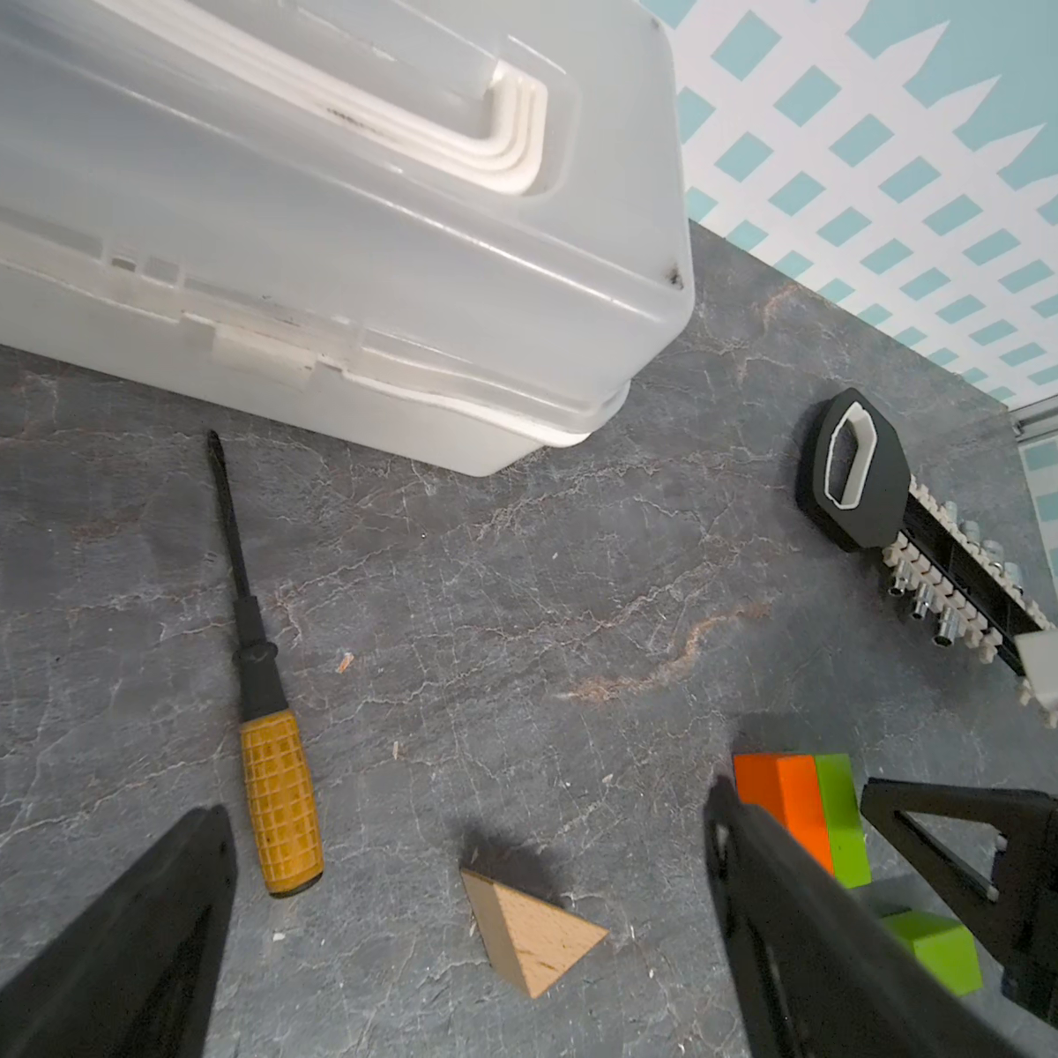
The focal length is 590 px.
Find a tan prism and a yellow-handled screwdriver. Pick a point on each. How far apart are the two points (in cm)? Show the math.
Tan prism: at (535, 931), depth ≈ 22.1 cm
Yellow-handled screwdriver: at (277, 797), depth ≈ 20.1 cm
Offset in the image plane ≈ 10.6 cm
Depth offset = 22.1 − 20.1 = 2.0 cm
Distance = √(offset in the image plane² + depth offset²) = √(10.6² + 2.0²) = 10.8 cm
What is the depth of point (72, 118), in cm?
13.2
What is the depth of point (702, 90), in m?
0.401
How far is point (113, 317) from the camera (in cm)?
18.3
